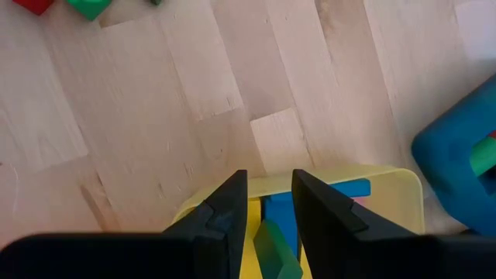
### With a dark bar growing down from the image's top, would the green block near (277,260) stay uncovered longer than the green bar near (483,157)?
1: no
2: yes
2

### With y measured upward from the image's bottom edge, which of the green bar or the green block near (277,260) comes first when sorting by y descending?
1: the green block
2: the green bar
2

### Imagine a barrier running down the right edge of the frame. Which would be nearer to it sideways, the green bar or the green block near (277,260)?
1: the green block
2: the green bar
2

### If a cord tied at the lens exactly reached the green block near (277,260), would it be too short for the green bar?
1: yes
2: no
1

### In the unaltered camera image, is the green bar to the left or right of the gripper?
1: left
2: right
2

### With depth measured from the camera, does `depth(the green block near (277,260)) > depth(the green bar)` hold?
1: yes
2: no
2

